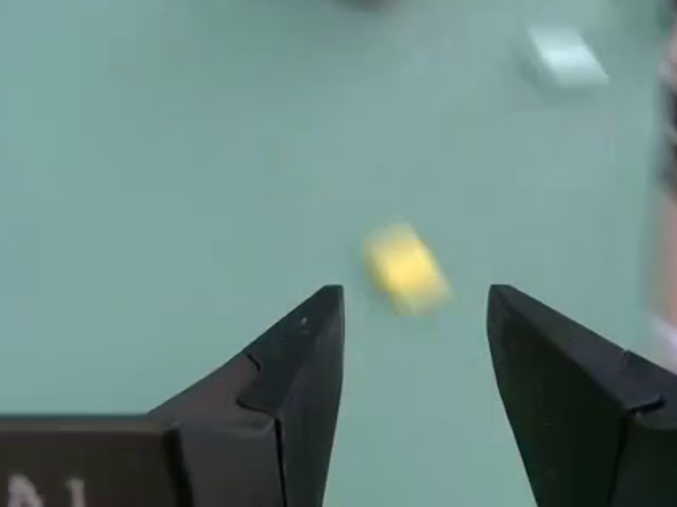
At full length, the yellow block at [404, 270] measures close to 2 inches.
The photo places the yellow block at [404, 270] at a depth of 11 inches.
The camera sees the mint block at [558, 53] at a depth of 16 inches.
